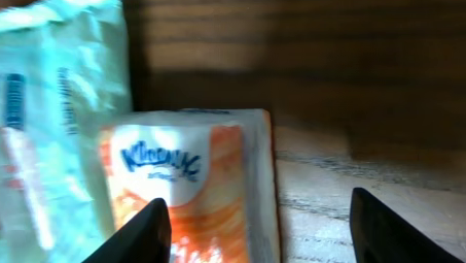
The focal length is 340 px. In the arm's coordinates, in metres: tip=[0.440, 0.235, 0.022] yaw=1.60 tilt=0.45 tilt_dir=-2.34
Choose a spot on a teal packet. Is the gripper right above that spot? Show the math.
Teal packet: at (26, 69)
Where the gripper would land: (260, 209)
Error right in the picture ≈ -0.074 m
Error up in the picture ≈ 0.043 m
Picture right, in the arm's axes = (cos(yaw), sin(yaw)) = (cos(1.60), sin(1.60)) = (-0.029, 1.000)
Picture up, in the arm's axes = (-sin(yaw), cos(yaw)) = (-1.000, -0.029)
Move = error right * picture right + error up * picture up = -0.074 * (-0.029, 1.000) + 0.043 * (-1.000, -0.029) = (-0.041, -0.075) m
Target = tip + move = (0.440, 0.235) + (-0.041, -0.075) = (0.399, 0.160) m
Length of the move = sqrt((-0.041)^2 + (-0.075)^2) = 0.085 m
Lined up (within 0.02 m)? 0.085 >= 0.02, so no
